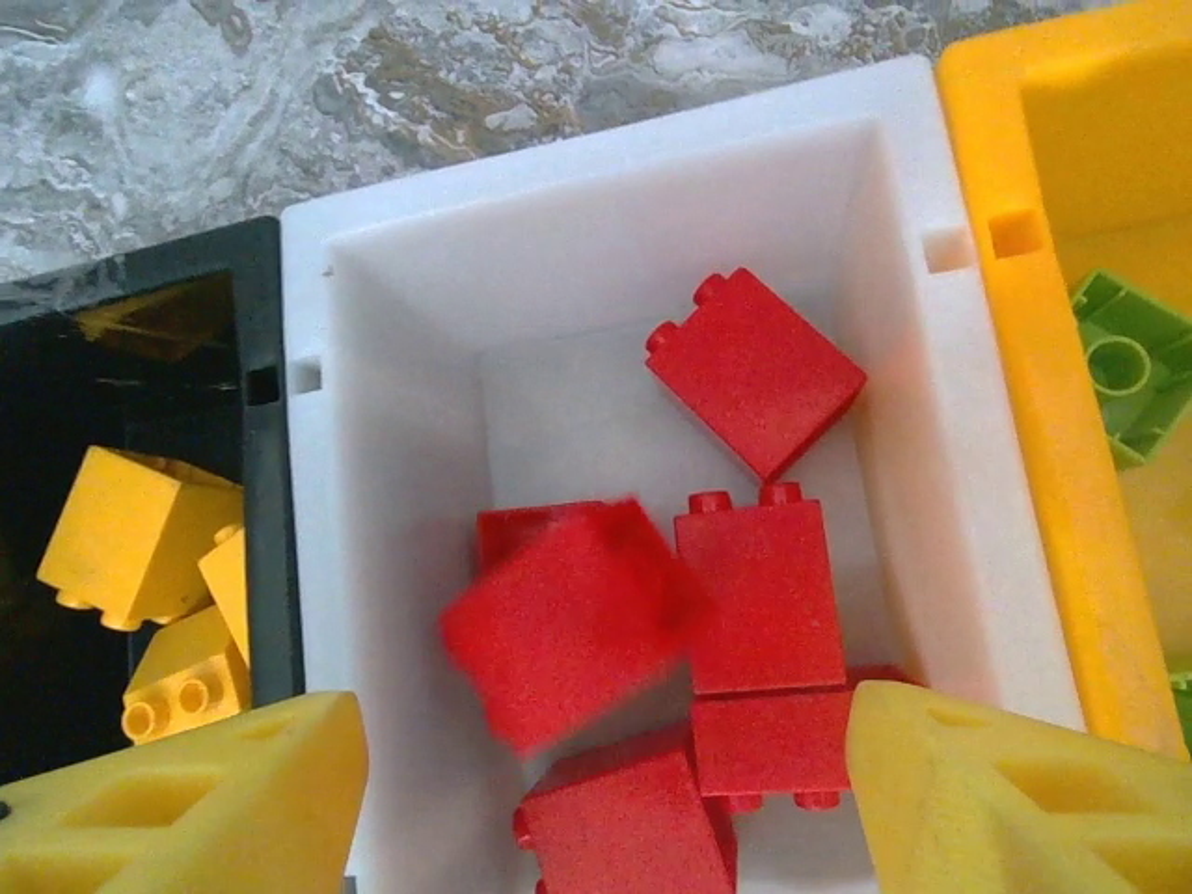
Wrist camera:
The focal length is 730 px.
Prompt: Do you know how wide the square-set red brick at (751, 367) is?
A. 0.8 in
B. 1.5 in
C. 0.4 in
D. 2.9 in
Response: B

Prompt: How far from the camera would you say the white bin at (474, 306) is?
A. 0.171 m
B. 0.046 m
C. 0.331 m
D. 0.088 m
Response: A

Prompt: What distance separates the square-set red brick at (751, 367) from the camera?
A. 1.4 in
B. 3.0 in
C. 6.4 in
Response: C

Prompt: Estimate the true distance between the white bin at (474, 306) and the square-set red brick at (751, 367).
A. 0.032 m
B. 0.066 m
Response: B

